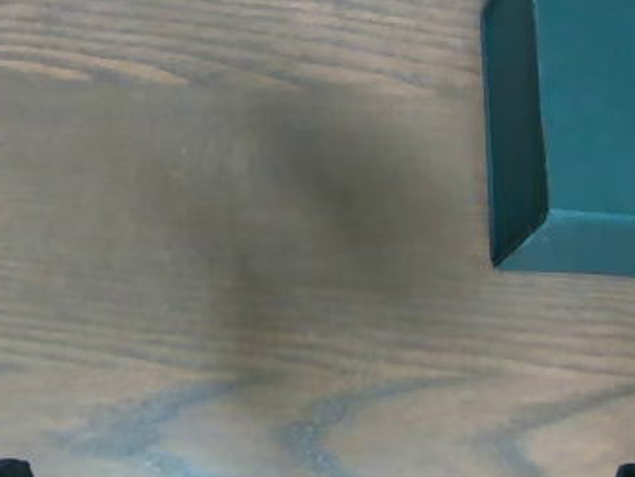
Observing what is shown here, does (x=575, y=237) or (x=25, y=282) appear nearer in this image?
(x=575, y=237)

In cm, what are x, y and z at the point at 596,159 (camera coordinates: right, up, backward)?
(13.6, 3.8, -30.1)

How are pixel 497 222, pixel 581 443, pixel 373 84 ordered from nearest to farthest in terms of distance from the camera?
pixel 581 443 → pixel 497 222 → pixel 373 84

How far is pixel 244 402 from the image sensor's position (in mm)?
329

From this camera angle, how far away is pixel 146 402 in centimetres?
32.5

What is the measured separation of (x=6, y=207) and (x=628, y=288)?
37.1 cm

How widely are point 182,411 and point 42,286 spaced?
106mm

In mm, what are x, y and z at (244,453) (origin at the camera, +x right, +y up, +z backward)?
(-39, -114, -319)

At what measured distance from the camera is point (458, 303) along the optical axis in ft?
1.168

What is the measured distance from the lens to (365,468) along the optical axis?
0.321 meters

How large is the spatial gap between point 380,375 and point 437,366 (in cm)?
3.3

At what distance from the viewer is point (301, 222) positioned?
366mm

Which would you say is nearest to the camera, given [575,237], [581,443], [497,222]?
[575,237]

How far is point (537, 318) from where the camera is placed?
1.171ft

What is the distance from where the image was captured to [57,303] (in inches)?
13.35

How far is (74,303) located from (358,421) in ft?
0.557

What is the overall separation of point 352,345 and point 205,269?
0.310ft

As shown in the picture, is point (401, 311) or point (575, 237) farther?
point (401, 311)

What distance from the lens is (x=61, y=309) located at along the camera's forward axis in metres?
0.338

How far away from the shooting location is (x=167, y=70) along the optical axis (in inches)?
15.55

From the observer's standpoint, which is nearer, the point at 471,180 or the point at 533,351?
the point at 533,351

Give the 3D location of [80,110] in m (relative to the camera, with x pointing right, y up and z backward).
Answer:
(-0.145, 0.078, -0.381)

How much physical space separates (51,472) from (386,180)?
0.248 m
